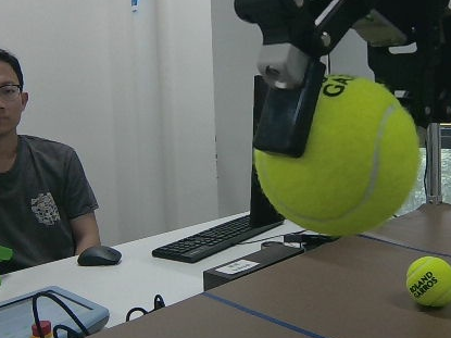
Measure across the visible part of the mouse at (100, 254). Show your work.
True size ≈ 10.1 cm
Endpoints: (78, 256), (120, 254)
Size in pixels = √((120 - 78)² + (256 - 254)²) = 42 px
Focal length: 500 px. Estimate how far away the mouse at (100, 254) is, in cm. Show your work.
Distance = focal length × true size / size in pixels = 500 × 10.1 / 42 = 120.2 cm
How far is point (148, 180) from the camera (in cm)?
255.1
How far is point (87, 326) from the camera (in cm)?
84.8
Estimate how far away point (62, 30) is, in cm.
246.5
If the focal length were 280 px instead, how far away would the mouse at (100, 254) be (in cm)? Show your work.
Distance = focal length × true size / size in pixels = 280 × 10.1 / 42 = 67.3 cm
